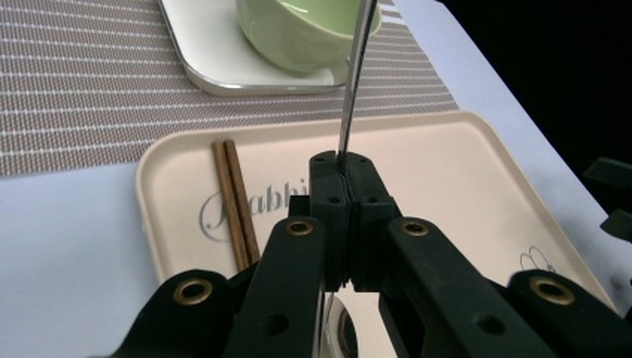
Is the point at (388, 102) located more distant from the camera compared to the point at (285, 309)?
Yes
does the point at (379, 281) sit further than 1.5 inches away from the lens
Yes
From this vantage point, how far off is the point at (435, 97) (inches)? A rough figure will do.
15 inches, roughly.
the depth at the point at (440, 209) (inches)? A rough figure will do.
It's about 11 inches away.
